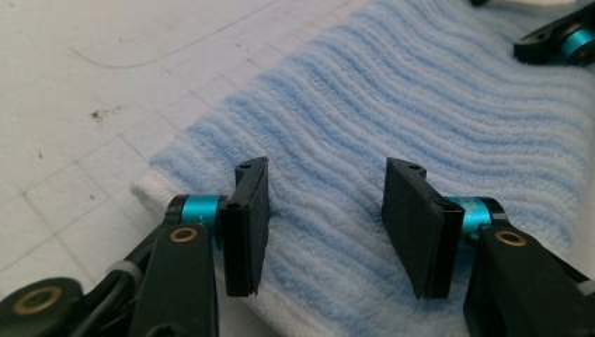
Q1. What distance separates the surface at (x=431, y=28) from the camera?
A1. 18.8 cm.

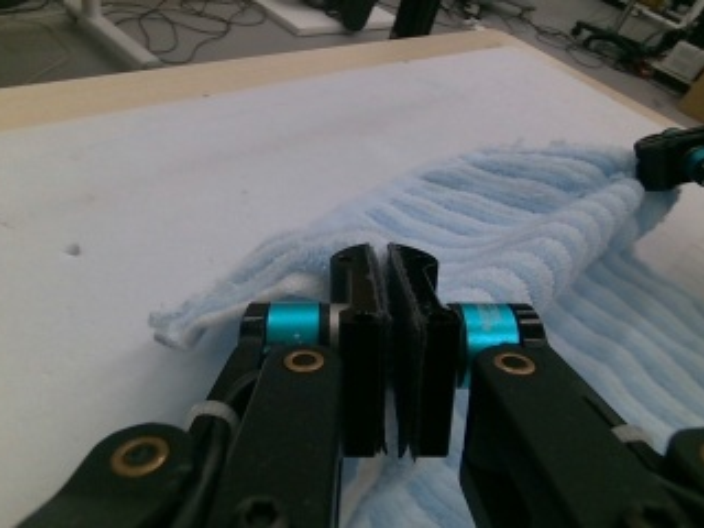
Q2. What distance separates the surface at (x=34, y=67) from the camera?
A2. 136.1 cm.

